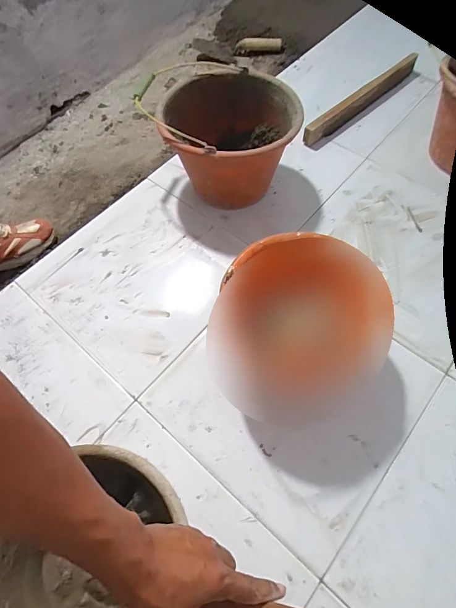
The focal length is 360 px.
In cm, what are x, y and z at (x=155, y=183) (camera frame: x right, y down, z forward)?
(-18.5, -30.6, 91.2)

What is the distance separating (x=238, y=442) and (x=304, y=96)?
45.18 inches

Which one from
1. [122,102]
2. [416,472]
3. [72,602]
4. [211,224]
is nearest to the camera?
[72,602]

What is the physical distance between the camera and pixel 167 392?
65.3 centimetres

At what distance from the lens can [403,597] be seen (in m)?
0.505

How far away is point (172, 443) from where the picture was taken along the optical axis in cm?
61.7

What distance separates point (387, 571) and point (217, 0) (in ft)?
5.738

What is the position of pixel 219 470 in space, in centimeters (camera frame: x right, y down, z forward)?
(-1.5, 27.8, 59.8)

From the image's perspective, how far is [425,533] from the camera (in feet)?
1.787

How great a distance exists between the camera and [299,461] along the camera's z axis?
0.594 meters

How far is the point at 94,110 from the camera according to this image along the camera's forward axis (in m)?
1.156

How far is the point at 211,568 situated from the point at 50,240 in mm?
795

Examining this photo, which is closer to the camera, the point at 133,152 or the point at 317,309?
the point at 317,309

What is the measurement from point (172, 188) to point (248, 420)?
23.29 inches

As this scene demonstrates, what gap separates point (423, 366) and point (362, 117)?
0.743 m

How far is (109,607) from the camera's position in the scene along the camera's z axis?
483 mm

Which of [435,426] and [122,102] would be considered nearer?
[435,426]

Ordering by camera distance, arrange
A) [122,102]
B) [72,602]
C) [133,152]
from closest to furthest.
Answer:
[72,602], [133,152], [122,102]

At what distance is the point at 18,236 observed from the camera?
2.762 feet

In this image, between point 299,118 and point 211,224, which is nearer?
point 299,118

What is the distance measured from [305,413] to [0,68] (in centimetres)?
115.2

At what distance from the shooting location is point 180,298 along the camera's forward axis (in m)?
0.750

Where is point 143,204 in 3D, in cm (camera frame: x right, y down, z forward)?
(-20.9, -24.8, 89.0)
